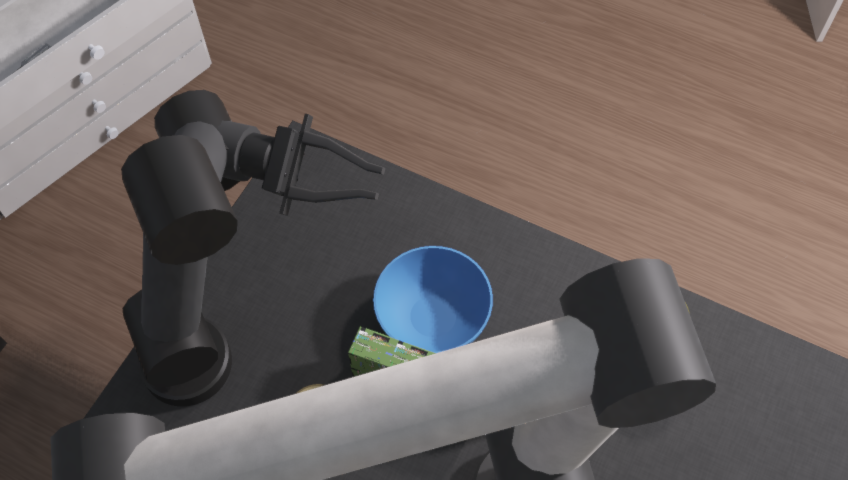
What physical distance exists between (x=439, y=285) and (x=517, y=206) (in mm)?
851

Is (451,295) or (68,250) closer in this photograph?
(451,295)

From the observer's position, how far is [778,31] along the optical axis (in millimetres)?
2525

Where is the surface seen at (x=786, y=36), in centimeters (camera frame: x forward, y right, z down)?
(251.7, 90.5, -50.8)

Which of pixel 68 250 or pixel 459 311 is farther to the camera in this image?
pixel 68 250

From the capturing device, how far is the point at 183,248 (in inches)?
42.47

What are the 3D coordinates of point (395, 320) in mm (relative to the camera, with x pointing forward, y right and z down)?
(1437, -41, 115)

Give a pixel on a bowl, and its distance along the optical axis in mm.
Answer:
[433, 298], 1464 mm

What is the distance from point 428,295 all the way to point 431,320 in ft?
0.131

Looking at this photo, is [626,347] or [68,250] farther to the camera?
[68,250]

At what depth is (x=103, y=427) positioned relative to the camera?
3.099 feet

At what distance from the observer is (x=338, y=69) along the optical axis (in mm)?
2481

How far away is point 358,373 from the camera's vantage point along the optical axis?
1.391 m

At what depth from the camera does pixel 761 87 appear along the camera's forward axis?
2.442 metres

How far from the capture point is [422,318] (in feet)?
4.754

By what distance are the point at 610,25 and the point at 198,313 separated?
1.614m

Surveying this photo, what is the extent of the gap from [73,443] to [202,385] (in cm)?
43.0

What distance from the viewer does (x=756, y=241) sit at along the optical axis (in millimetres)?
2237
